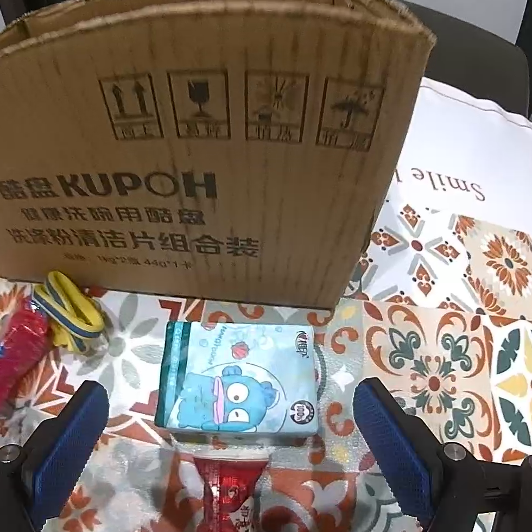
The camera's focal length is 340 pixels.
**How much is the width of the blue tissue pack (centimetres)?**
6.8 cm

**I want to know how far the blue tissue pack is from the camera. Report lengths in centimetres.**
14.2 cm

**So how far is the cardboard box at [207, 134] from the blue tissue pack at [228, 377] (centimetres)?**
9.8 cm

